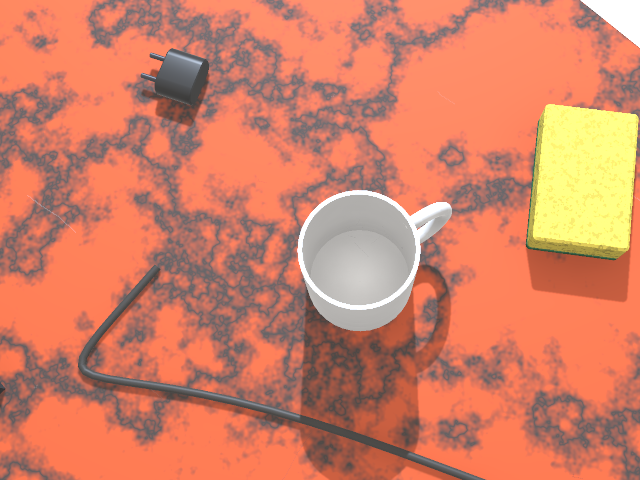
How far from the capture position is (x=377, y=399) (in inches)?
26.83

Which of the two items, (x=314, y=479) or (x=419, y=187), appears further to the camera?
(x=419, y=187)

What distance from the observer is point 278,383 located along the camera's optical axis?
0.69 meters

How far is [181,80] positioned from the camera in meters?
0.73

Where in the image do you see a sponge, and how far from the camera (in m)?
[583,182], 0.679 m

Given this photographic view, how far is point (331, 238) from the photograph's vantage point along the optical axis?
707 mm

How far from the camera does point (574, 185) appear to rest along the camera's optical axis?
67.9 cm

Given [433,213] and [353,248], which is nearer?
[433,213]

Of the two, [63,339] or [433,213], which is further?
[63,339]

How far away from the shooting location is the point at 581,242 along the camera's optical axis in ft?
2.19

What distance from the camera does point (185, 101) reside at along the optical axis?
0.73 meters

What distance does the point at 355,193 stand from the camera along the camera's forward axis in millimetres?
614

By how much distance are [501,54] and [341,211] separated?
0.21m

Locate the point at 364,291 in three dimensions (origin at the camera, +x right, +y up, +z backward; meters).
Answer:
(0.034, -0.040, -0.697)

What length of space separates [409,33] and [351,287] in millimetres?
220

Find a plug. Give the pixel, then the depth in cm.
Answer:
[179, 76], 72.7 cm

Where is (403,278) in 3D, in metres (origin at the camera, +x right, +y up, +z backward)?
(0.064, -0.030, -0.698)

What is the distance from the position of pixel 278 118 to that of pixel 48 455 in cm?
31.8

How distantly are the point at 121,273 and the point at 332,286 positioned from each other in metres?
0.17
